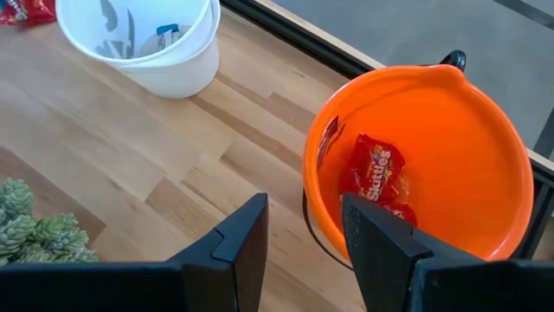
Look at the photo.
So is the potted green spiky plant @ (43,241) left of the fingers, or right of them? left
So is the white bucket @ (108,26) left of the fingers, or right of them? left
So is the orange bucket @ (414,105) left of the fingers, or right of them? right
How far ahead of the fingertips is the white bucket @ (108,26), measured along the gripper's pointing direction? 25.8 centimetres
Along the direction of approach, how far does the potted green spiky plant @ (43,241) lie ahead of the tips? 10.1 centimetres
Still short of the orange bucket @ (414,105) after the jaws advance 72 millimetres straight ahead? yes
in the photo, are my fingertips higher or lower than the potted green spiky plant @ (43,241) higher
